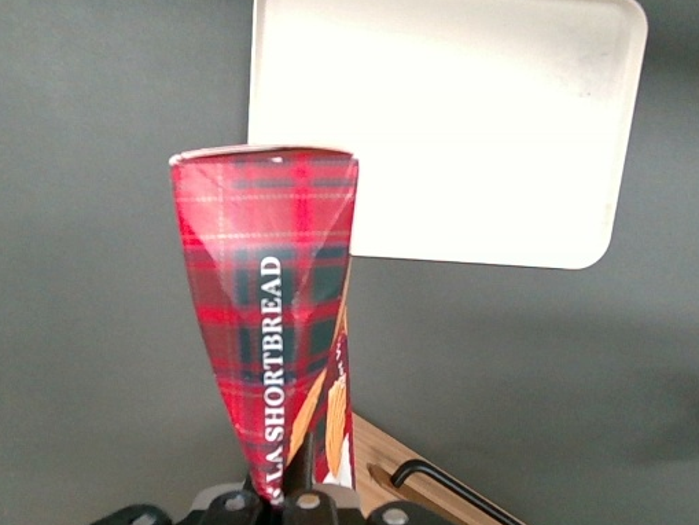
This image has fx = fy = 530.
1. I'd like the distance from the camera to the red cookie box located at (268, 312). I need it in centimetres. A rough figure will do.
~11 cm
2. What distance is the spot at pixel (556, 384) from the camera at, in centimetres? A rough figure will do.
~59 cm
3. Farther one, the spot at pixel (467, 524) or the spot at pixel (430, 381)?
the spot at pixel (430, 381)
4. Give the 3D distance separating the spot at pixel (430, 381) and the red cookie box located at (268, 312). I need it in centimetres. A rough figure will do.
~50 cm
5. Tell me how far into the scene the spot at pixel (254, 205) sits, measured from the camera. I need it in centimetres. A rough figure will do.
~11 cm
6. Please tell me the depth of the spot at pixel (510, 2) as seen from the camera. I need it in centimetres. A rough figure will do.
~52 cm
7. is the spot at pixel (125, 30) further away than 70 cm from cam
no
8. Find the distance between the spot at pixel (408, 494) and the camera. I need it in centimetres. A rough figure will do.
~46 cm
